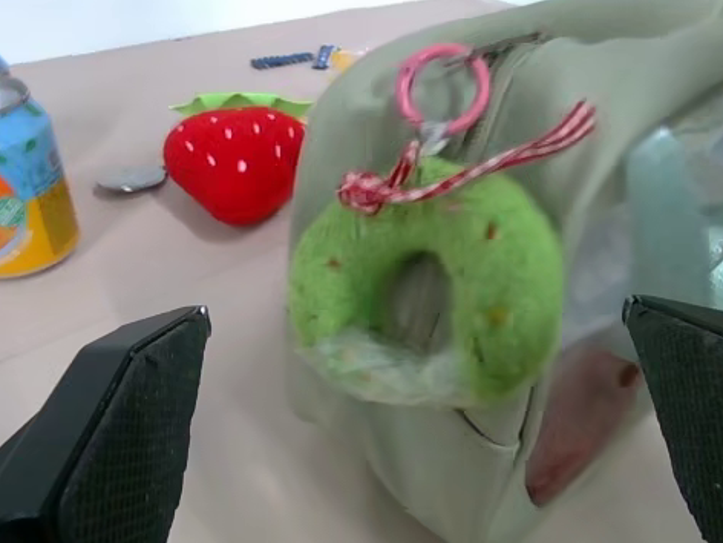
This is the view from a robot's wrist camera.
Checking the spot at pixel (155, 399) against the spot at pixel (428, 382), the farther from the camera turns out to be the spot at pixel (428, 382).
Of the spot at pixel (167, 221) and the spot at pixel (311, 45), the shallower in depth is the spot at pixel (167, 221).
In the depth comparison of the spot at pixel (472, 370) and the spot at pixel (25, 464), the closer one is the spot at pixel (25, 464).
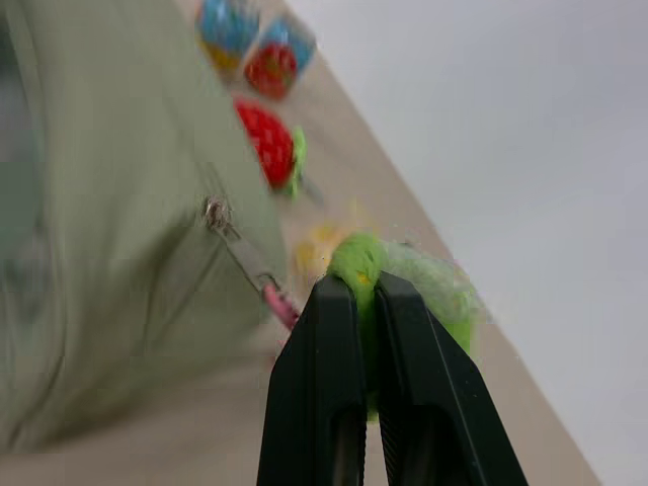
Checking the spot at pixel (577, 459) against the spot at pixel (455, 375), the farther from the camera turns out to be the spot at pixel (577, 459).
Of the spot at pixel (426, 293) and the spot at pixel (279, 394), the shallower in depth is the spot at pixel (279, 394).
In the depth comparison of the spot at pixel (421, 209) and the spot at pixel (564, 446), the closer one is the spot at pixel (564, 446).
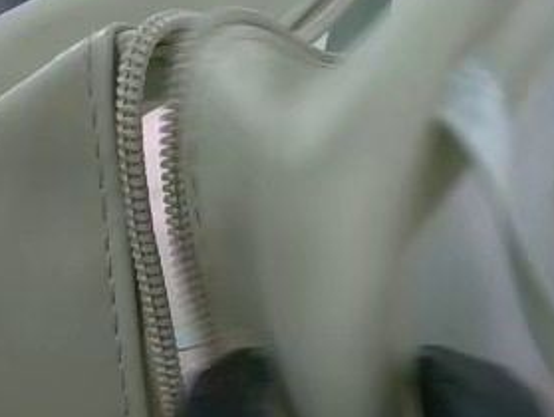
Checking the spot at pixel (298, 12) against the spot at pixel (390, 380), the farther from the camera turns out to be the spot at pixel (298, 12).
